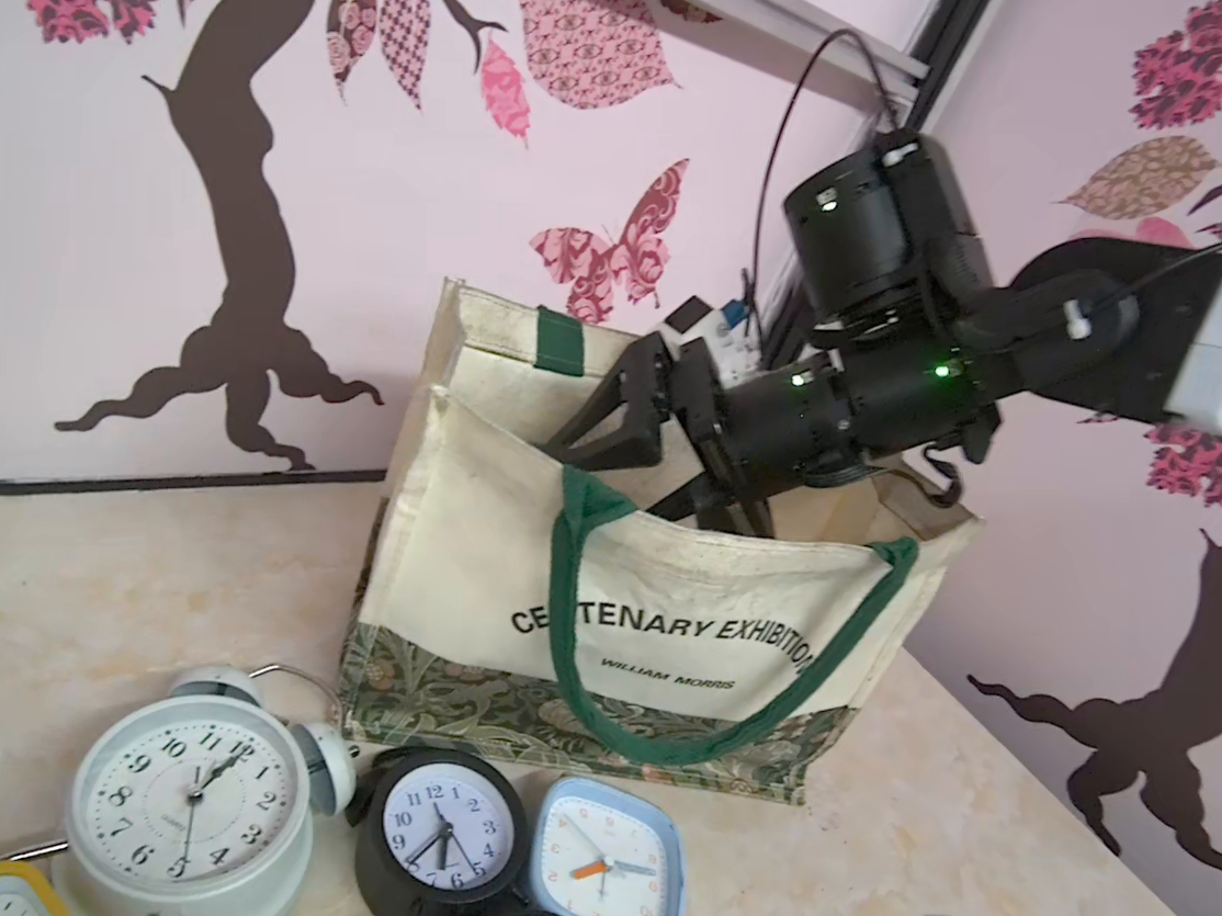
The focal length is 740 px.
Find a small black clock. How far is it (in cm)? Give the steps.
Location: (433, 815)
Edges: (355, 859), (527, 831)
Size in pixels = sqrt((527 - 355)^2 + (859 - 831)^2) = 174 px
Physical size ≈ 9.2 cm
Distance from the camera = focal length * physical size / size in pixels = 740 * 9.2 / 174 = 39.1 cm
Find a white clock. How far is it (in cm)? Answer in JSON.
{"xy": [199, 788], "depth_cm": 35.3}
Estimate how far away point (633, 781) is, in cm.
50.9
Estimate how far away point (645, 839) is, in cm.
44.1
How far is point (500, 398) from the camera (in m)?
0.457
